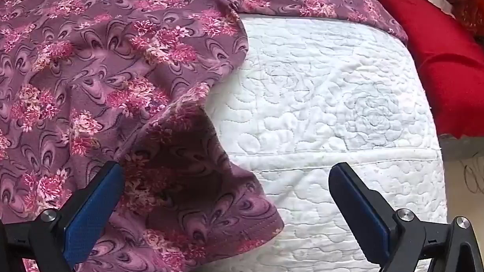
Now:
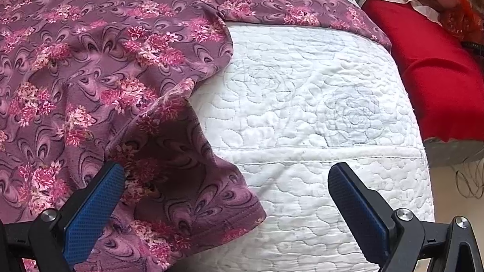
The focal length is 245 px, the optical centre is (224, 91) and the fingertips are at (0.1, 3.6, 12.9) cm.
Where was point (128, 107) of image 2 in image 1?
[137, 110]
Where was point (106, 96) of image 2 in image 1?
[113, 98]
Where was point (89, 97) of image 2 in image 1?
[94, 100]
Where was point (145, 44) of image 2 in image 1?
[153, 39]
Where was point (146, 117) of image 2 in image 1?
[157, 126]
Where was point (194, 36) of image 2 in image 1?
[206, 30]
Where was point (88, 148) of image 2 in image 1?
[95, 157]
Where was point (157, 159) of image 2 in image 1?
[169, 168]
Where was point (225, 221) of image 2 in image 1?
[242, 231]
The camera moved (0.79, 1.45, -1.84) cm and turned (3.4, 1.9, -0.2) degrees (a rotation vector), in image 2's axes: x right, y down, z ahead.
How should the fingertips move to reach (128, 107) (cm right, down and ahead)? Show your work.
In image 1: (137, 110)
Lens distortion: small
Corrected for the turn = (137, 110) rotated by (-3.4, -1.9, 0.2) degrees = (127, 125)
Disparity in y = 125 - 107 = 18 px
Pixels from centre = 125 - 91 = 34 px
Depth = (focal length * move down - pixels from centre * move ahead) / disparity = (245 * 1.45 - 34 * (-1.84)) / 18 = (355.25 - (-62.56)) / 18 = 417.81 / 18 = 23.2 cm
Right of the camera ~ -9.7 cm
Down from the camera ~ 1.6 cm
Offset = (right, down, depth) - fingertips = (-9.7, 1.6, 23.2) - (0.1, 3.6, 12.9) = (-9.8, -2.0, 10.3) cm
Between the fingers? no
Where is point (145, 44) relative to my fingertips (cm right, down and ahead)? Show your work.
In image 1: (153, 39)
Lens distortion: small
Corrected for the turn = (153, 39) rotated by (-3.4, -1.9, 0.2) degrees = (145, 53)
Disparity in y = 53 - 44 = 9 px, too small to triangulate
Estimated depth ~ 27.8 cm
Right of the camera ~ -9.5 cm
Down from the camera ~ -5.7 cm
Offset = (right, down, depth) - fingertips = (-9.5, -5.7, 27.8) - (0.1, 3.6, 12.9) = (-9.6, -9.3, 14.9) cm
Between the fingers? no
